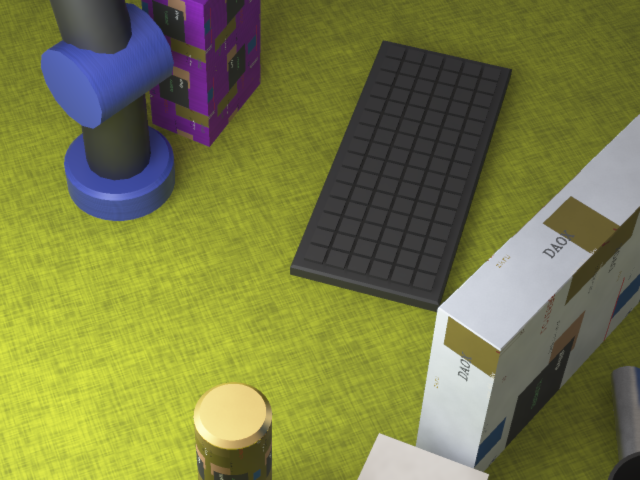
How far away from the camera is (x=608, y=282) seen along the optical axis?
1.034 m

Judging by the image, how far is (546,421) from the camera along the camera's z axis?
1080 mm

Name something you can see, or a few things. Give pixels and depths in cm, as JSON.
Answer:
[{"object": "keyboard", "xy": [404, 177], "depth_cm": 122.0}]

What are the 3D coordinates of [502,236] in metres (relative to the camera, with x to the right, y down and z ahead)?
(0.161, -0.003, 1.202)

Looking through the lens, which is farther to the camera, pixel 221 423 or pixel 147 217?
pixel 147 217

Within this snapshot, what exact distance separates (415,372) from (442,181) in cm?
19.8

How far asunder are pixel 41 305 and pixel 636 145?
49.9cm

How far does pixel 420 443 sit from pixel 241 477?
0.573ft

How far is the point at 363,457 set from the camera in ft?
3.459

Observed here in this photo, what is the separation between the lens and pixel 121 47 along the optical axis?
1085 mm

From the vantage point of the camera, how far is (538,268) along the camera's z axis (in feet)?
3.105

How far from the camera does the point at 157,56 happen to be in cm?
110.5

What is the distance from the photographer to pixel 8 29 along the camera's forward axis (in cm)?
135.5

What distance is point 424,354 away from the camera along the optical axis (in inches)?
44.02

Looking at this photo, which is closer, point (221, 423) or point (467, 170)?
point (221, 423)

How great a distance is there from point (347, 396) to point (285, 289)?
118mm

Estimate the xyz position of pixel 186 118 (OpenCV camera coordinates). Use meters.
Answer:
(-0.122, -0.111, 1.246)

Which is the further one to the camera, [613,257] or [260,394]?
[613,257]
